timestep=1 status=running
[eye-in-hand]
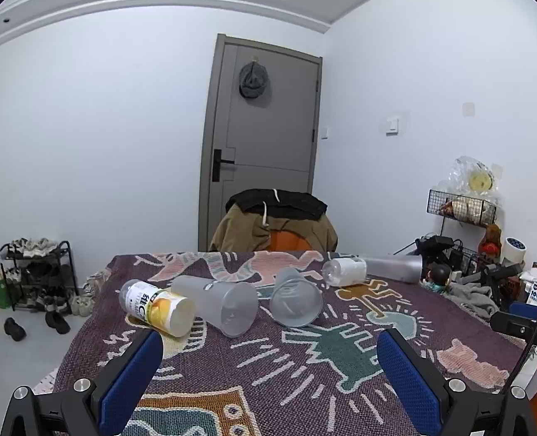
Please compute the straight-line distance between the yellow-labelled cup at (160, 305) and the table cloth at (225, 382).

14.5cm

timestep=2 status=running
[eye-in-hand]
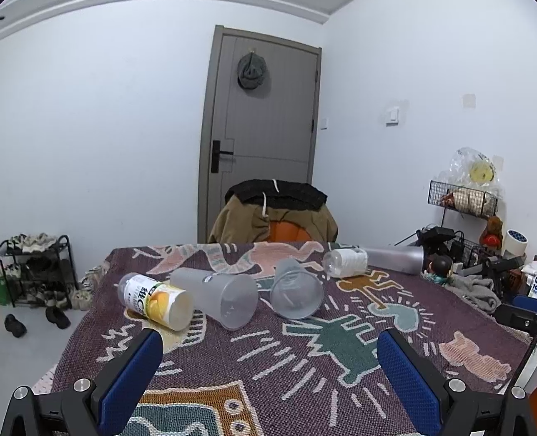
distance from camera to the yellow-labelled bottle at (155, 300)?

Depth: 32.5cm.

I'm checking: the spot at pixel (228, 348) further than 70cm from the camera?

No

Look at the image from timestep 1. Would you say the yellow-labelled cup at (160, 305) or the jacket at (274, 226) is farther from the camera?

My answer is the jacket.

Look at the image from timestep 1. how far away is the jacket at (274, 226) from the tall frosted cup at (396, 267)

I get 71.6cm.

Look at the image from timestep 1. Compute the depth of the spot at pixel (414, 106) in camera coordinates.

About 106.3cm from the camera.

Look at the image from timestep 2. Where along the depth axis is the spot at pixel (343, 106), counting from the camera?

I'd say 161.9cm.

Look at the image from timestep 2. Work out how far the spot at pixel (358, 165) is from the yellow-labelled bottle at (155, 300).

Straight line: 144.7cm.

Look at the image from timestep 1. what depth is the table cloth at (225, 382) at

It's about 26.0cm away.

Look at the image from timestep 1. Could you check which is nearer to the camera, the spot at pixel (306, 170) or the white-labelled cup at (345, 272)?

The white-labelled cup at (345, 272) is nearer.

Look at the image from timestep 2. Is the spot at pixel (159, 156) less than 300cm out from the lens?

Yes

